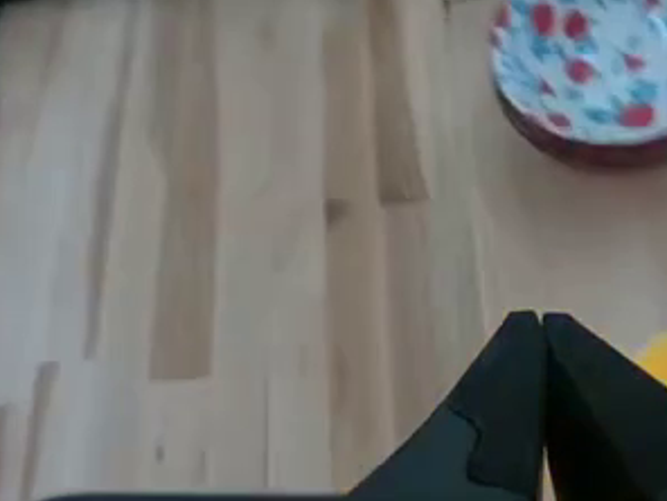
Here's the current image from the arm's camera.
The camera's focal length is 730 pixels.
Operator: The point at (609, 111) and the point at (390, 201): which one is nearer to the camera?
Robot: The point at (609, 111), it seems.
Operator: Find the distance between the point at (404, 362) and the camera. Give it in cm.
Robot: Around 52.6 centimeters.
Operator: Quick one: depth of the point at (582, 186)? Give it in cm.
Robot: 38.1 centimeters.
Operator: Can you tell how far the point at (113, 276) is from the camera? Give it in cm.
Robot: 61.5 centimeters or so.
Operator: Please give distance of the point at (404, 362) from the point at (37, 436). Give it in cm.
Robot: Just about 26.9 centimeters.
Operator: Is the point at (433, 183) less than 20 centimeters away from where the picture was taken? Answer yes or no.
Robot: no
